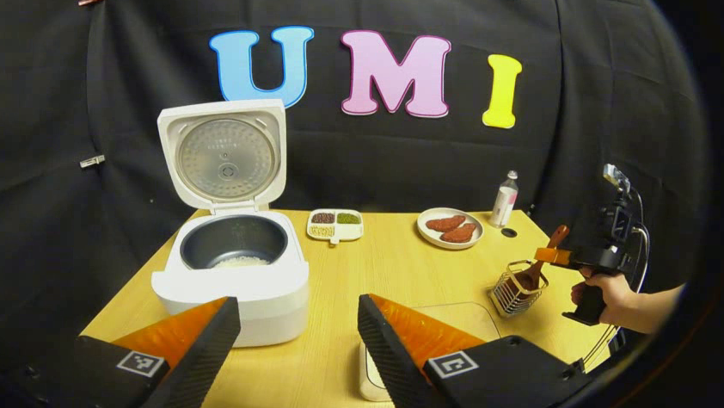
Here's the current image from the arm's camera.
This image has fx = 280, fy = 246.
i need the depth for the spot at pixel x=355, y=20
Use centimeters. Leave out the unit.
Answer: 66.8
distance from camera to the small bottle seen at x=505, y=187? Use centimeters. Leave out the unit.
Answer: 77.9
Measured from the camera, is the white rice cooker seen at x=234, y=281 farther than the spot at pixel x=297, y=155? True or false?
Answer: False.
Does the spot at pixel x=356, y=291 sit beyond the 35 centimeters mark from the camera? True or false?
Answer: True.
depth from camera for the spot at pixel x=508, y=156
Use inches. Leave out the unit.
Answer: 36.5
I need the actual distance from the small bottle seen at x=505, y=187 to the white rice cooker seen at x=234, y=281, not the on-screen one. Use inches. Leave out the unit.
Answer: 30.9
